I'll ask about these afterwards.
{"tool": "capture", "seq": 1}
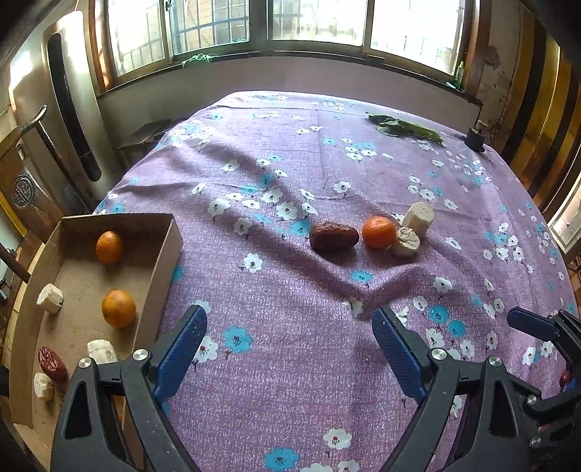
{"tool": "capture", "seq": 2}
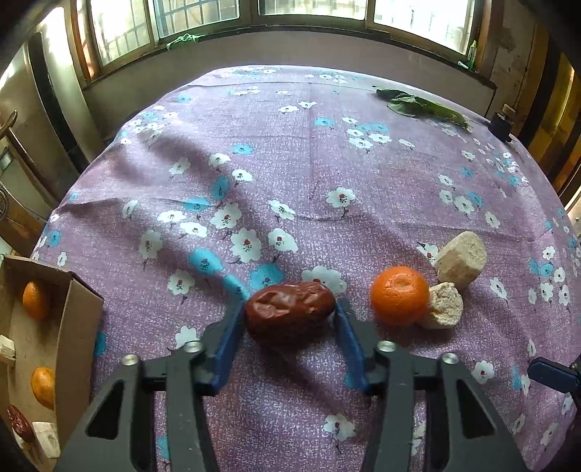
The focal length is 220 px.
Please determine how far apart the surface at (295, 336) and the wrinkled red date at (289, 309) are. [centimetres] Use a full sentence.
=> Going straight from the surface at (295, 336) to the wrinkled red date at (289, 309) covers 1.7 cm.
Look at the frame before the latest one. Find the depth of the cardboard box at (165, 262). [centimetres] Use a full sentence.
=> As far as I can tell, the cardboard box at (165, 262) is 16.9 cm from the camera.
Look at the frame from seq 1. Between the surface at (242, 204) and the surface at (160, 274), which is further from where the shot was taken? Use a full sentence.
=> Of the two, the surface at (160, 274) and the surface at (242, 204), the farther is the surface at (242, 204).
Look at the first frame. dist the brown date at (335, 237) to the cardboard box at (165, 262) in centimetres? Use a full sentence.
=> The 3D distance between the brown date at (335, 237) and the cardboard box at (165, 262) comes to 15.3 cm.
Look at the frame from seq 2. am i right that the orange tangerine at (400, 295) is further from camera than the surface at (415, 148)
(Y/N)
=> N.
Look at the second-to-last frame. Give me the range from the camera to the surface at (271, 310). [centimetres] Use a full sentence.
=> The range from the camera to the surface at (271, 310) is 18.2 cm.
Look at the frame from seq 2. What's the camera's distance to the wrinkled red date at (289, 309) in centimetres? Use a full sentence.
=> The wrinkled red date at (289, 309) is at a depth of 9.9 cm.
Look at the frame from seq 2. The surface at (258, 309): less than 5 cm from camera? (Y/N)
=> N.
